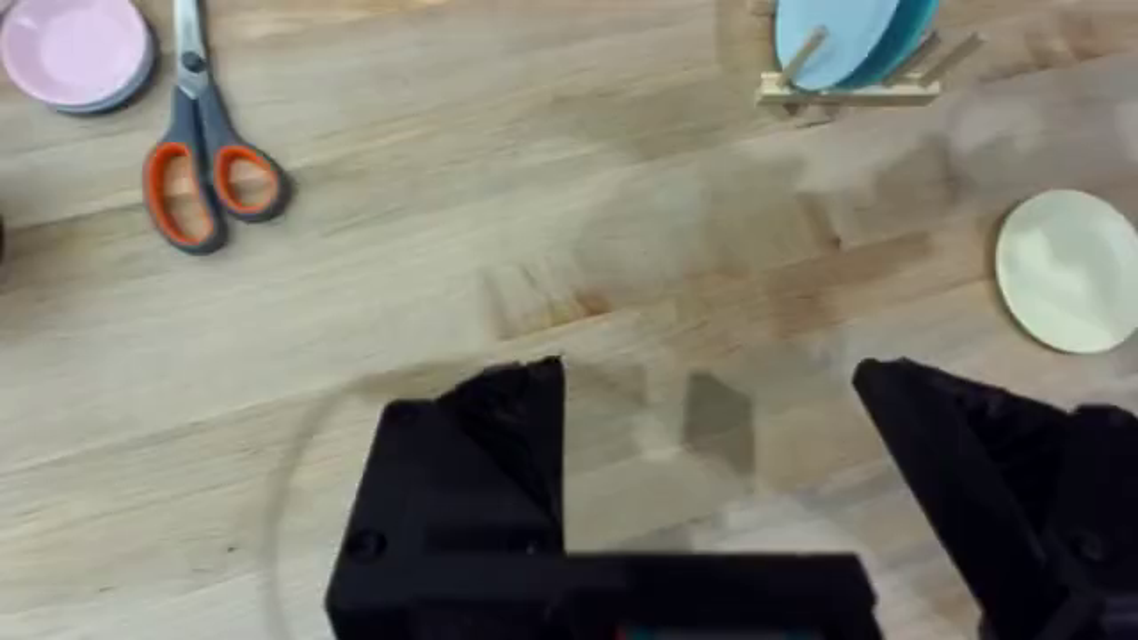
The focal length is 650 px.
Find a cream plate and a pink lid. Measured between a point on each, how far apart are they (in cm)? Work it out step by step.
Cream plate: pixel (1071, 272), depth ~ 44.6 cm
Pink lid: pixel (77, 52), depth ~ 38.7 cm
Gap in the image plane ~ 65.4 cm
Depth gap = 44.6 - 38.7 = 5.9 cm
Total distance = sqrt(gap in the image plane**2 + depth gap**2) = sqrt(65.4**2 + 5.9**2) = 65.7 cm
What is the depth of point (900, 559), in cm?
40.9
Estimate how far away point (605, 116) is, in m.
0.43
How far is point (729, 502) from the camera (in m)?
0.40
